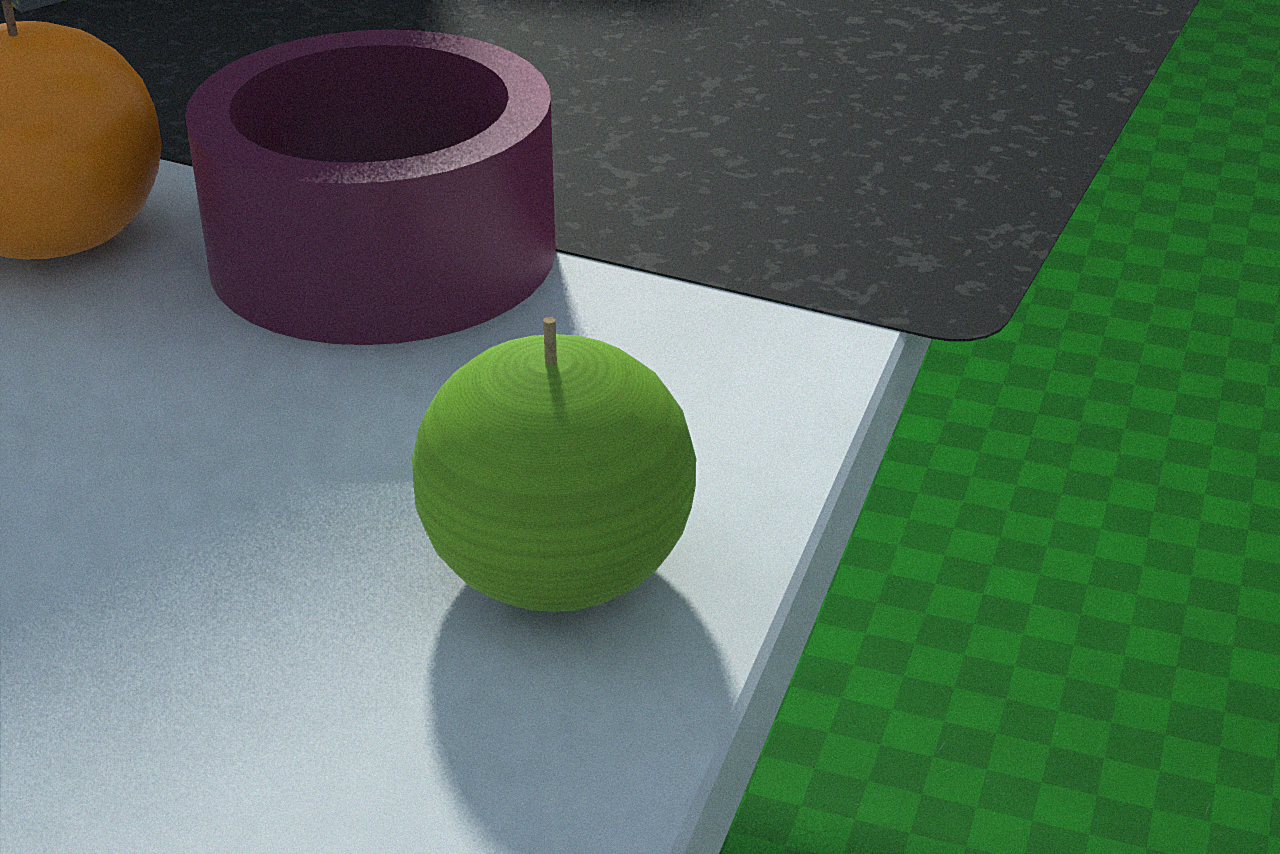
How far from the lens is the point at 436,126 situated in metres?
0.555

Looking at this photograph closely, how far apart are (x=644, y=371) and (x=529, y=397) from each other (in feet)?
0.095

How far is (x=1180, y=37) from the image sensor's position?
274.2 cm

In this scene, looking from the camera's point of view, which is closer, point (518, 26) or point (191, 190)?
point (191, 190)

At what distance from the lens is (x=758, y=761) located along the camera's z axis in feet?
4.979

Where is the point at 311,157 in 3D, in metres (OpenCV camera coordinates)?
(-0.097, -0.080, 0.555)

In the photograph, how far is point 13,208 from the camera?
504mm

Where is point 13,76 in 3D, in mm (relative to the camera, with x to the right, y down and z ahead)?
(-167, -94, 499)

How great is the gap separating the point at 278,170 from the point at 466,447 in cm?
13.3

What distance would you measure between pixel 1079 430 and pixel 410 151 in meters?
1.443

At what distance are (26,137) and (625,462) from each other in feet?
0.710

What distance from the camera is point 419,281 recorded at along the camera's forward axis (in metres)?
0.491

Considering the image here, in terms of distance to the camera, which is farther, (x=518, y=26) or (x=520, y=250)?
(x=518, y=26)

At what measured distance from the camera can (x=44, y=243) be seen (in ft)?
1.693

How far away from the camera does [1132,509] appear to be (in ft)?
5.893

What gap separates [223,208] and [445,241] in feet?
0.197

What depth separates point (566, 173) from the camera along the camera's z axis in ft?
1.907

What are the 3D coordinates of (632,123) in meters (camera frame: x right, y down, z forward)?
(-0.002, -0.099, 0.611)

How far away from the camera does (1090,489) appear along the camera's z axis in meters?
1.823

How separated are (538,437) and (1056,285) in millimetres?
1849

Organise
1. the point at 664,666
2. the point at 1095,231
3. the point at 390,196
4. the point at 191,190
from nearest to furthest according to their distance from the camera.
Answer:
the point at 664,666
the point at 390,196
the point at 191,190
the point at 1095,231

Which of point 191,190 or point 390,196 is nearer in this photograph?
point 390,196

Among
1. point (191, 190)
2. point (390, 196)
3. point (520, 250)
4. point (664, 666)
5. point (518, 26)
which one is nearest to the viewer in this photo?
point (664, 666)
